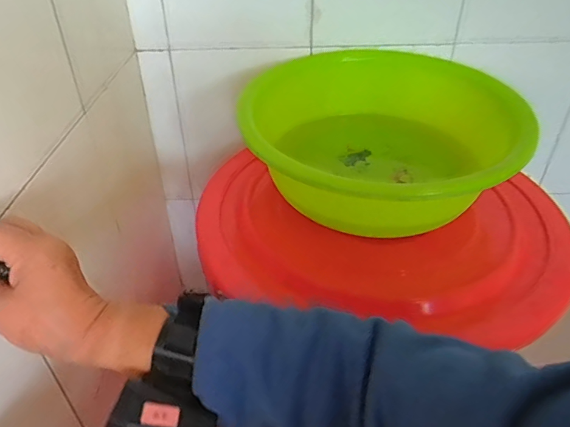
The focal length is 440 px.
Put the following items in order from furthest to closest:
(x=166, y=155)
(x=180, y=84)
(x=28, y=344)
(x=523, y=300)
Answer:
(x=166, y=155), (x=180, y=84), (x=523, y=300), (x=28, y=344)

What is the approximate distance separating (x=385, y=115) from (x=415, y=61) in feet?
0.33

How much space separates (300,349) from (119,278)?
0.78 m

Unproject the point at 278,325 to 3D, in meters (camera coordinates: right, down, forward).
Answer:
(-0.005, 0.082, 0.329)

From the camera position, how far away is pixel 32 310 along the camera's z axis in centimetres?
30.8

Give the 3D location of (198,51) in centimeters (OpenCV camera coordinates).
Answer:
(-15.3, -28.5, 76.9)

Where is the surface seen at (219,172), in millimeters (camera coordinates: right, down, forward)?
(-101, -63, 674)

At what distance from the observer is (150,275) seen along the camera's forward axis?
1.03m

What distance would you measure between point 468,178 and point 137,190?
71.9cm

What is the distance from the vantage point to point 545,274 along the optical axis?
1.825ft

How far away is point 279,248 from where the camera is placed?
1.886 ft

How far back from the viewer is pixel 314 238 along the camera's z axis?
59.8 cm

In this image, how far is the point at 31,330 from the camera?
0.31 metres

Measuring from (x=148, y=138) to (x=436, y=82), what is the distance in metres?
0.57

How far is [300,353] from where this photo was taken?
32.4 cm

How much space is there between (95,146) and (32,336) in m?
0.68

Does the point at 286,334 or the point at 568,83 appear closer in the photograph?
the point at 286,334

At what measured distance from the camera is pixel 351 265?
565mm

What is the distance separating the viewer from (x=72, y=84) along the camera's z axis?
547 mm

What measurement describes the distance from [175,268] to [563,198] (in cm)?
91.2

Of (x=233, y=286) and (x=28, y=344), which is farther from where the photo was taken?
(x=233, y=286)

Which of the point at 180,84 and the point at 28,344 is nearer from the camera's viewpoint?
the point at 28,344

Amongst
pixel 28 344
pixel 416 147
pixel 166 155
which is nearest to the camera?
pixel 28 344
